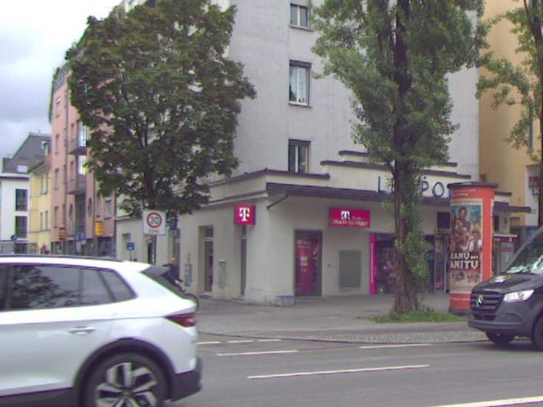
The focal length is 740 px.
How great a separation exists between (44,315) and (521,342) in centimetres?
994

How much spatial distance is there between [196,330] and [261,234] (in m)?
20.4

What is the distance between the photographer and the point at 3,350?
21.7 ft

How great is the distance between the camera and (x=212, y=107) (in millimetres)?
26347

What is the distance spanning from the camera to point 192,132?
85.9 ft

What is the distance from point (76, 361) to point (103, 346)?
0.26 m

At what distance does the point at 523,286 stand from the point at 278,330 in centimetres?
596

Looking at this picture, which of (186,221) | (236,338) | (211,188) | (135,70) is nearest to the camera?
(236,338)

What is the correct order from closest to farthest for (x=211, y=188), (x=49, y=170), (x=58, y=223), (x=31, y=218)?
(x=211, y=188) < (x=58, y=223) < (x=49, y=170) < (x=31, y=218)

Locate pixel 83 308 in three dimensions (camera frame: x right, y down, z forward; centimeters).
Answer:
(-169, 92, 693)

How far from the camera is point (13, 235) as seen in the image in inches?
2915

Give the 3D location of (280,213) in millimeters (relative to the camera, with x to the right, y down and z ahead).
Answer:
(355, 387, 27957)

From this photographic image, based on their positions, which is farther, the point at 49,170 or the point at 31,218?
the point at 31,218

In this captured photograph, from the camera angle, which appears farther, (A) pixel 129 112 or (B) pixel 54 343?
(A) pixel 129 112

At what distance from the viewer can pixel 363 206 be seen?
1181 inches

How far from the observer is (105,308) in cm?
703

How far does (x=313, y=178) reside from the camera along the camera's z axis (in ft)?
94.6

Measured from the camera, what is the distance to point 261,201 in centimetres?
2764

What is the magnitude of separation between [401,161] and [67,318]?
15.9 metres

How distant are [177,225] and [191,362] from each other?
2891cm

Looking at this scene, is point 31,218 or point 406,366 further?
point 31,218

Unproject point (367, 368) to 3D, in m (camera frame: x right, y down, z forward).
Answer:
(1.42, 2.34, 10.72)

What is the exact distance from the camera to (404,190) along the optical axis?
21303 mm
